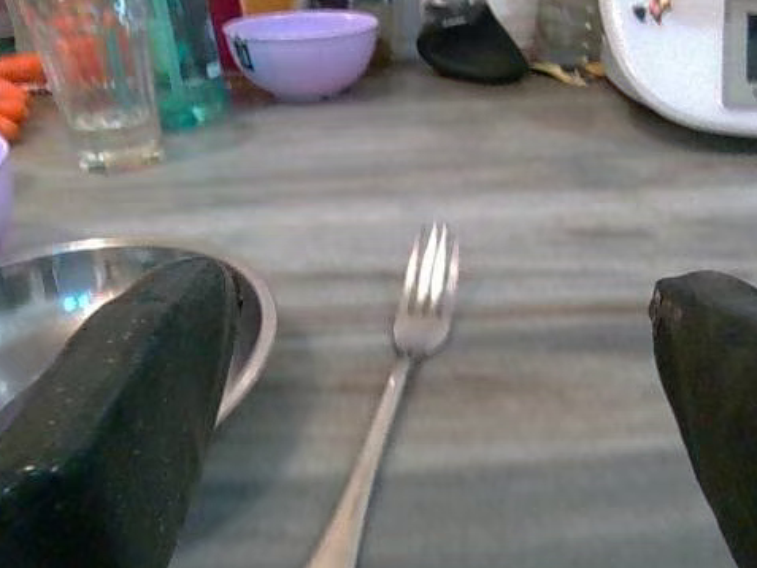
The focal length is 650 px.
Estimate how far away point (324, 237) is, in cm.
34.7
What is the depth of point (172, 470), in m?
0.07
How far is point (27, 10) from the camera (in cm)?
39.4
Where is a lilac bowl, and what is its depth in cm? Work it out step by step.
Location: (303, 56)
Endpoints: (232, 55), (370, 55)
Size in pixels = 370 - 232 = 138 px
True size ~ 12.0 cm
Depth = focal length * true size / size in pixels = 650 * 12.0 / 138 = 56.5 cm
